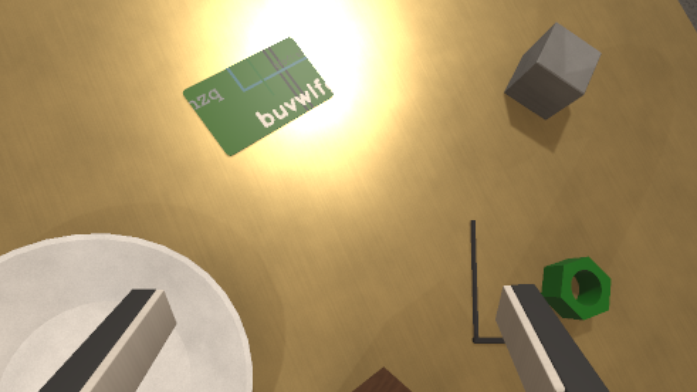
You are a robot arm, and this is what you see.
- the nut at (x=586, y=283) depth (centimeters): 24.5
- the cube at (x=552, y=73) → the surface at (x=17, y=30) length (centimeters): 34.7
- camera depth of the hex key at (x=474, y=296) (centimeters): 23.6
- distance from camera to the cube at (x=552, y=73) (centimeters): 24.5
- sensor-to-card at (x=257, y=95) distance (centimeters): 25.1
